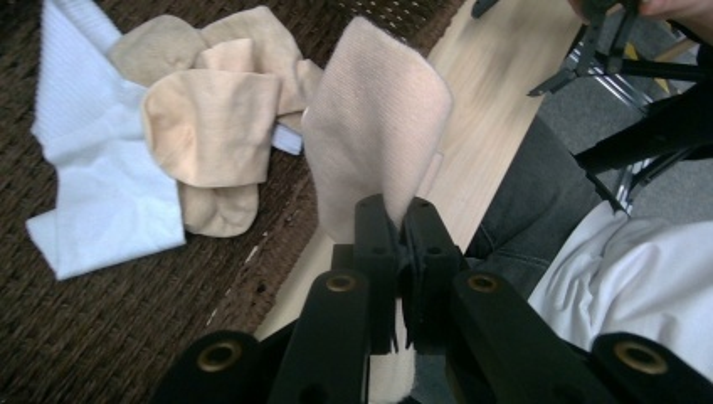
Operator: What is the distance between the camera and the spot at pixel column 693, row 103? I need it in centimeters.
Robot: The camera is 44.0 centimeters from the spot at pixel column 693, row 103.
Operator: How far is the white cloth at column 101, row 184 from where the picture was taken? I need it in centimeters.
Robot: Around 25.7 centimeters.
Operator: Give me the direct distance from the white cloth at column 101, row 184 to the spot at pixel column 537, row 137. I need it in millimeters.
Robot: Around 479 millimeters.
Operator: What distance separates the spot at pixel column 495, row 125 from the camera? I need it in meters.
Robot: It's 0.371 meters away.
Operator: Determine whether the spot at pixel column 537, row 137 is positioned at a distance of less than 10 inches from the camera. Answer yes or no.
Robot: No
